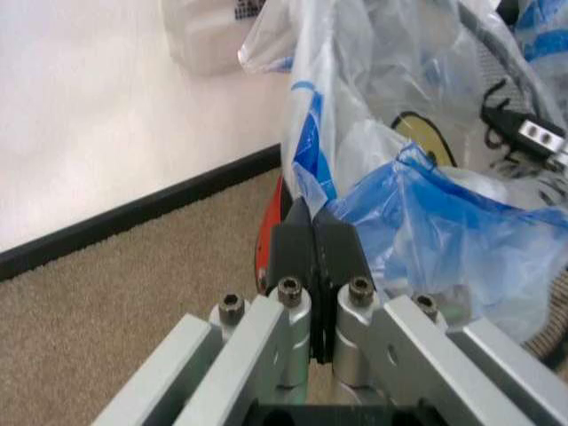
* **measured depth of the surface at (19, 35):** 29cm
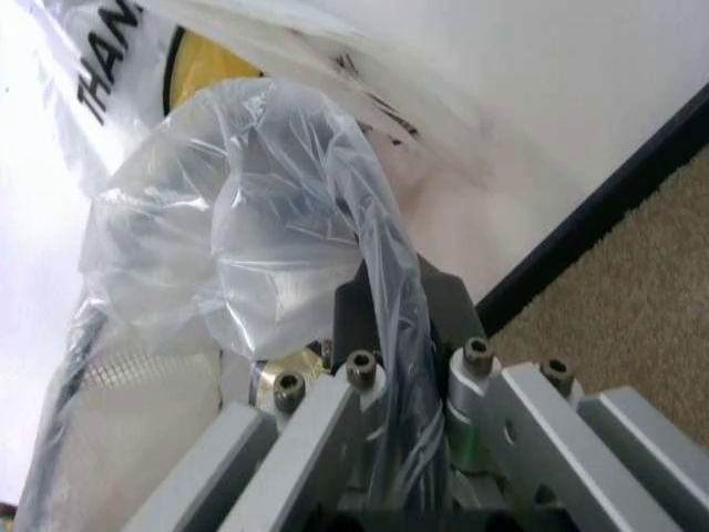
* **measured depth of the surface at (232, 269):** 16cm
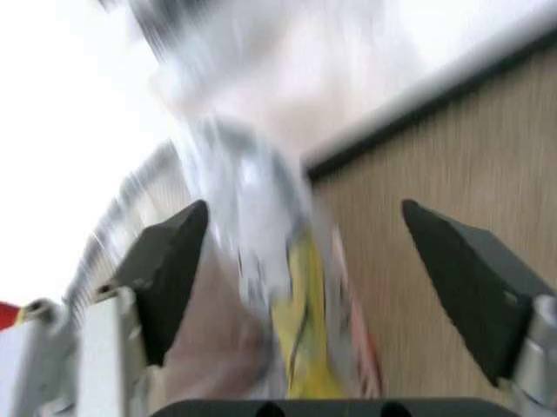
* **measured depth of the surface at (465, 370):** 30cm
